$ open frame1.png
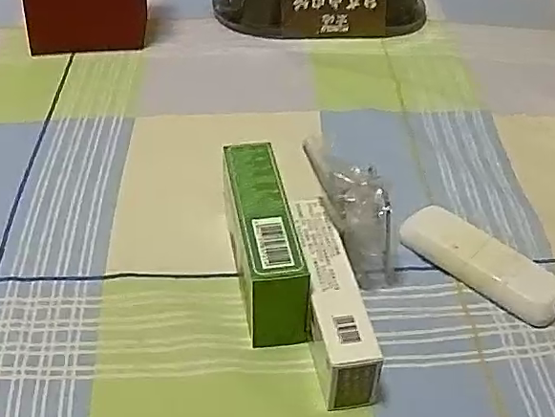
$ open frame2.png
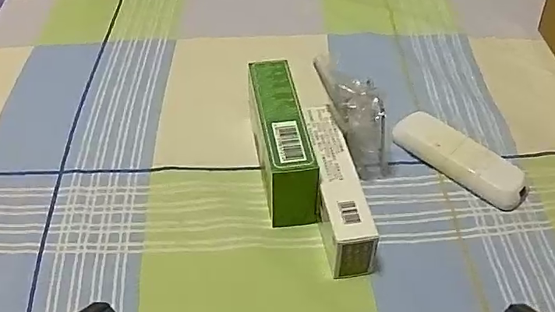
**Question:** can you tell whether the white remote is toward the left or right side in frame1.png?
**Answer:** Right.

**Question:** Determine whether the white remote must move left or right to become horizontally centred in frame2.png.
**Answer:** Left.

